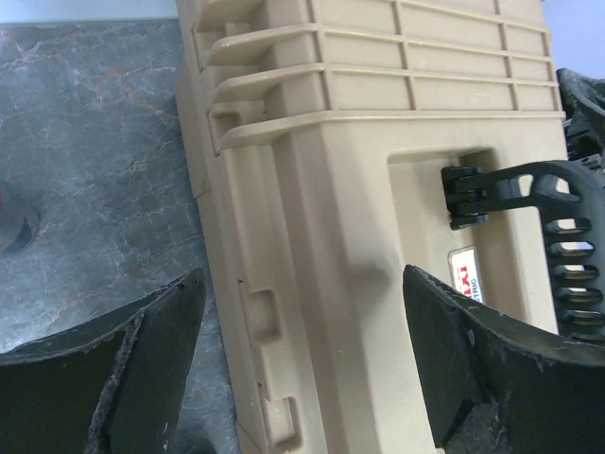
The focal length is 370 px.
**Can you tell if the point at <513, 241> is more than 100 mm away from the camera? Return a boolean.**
true

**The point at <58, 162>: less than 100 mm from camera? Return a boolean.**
false

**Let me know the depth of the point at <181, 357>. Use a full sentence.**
The depth of the point at <181, 357> is 121 mm.

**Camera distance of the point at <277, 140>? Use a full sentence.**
The camera is separated from the point at <277, 140> by 154 mm.

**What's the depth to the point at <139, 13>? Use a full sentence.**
The point at <139, 13> is at a depth of 323 mm.

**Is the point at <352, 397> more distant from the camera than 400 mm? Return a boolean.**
false

